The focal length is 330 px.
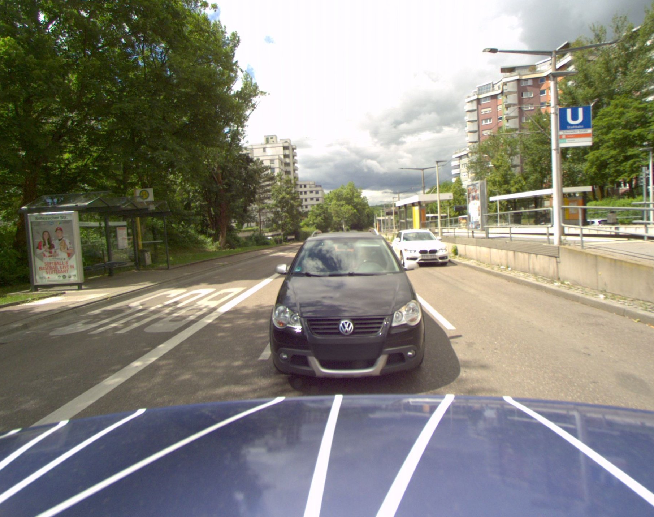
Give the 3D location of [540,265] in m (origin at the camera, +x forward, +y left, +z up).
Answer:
(8.06, -5.35, -0.17)

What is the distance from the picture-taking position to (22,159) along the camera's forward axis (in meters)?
11.8

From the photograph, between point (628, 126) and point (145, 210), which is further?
point (628, 126)

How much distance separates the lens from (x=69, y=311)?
733 centimetres

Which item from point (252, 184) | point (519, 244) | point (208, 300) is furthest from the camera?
point (252, 184)

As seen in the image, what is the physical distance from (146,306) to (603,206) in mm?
39912

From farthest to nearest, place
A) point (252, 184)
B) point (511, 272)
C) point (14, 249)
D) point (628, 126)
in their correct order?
point (628, 126) → point (252, 184) → point (14, 249) → point (511, 272)

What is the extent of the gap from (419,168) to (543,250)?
39.6m

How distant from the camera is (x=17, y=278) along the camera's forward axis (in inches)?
462

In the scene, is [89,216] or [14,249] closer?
[89,216]

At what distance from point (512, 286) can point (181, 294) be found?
8982mm

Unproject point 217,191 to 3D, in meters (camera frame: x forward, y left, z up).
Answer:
(26.30, 8.66, 5.42)

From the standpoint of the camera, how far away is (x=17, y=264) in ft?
43.0

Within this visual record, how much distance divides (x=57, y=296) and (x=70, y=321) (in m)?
3.47

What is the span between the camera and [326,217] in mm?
69921

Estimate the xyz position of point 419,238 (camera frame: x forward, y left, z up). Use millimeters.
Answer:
(14783, -4227, 905)

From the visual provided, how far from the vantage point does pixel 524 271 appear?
8.88m

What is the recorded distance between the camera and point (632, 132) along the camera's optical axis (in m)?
33.2

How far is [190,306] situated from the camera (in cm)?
789

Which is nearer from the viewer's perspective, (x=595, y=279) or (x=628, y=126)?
(x=595, y=279)

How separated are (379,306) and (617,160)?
159ft

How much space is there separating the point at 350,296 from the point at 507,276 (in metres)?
7.39

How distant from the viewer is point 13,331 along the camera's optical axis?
20.1 feet
